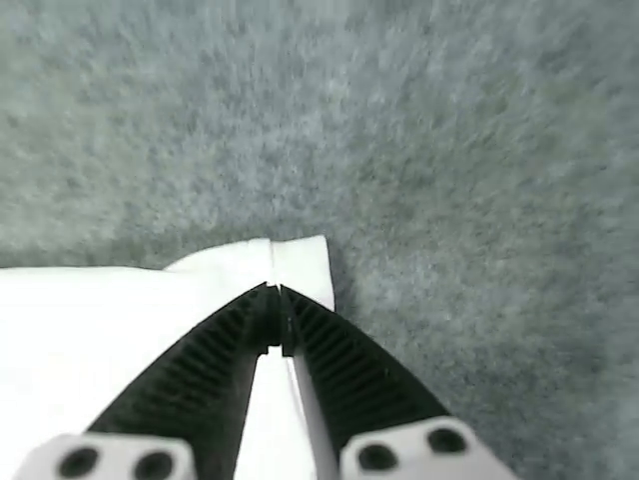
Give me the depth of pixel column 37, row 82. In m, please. 0.151 metres.
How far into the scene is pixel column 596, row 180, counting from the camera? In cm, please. 14.8 centimetres.
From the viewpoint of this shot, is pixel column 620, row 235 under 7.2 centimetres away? No.
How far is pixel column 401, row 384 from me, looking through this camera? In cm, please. 9.1 centimetres.
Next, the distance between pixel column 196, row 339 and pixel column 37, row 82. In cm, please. 10.9 centimetres.
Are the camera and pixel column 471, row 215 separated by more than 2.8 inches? Yes.
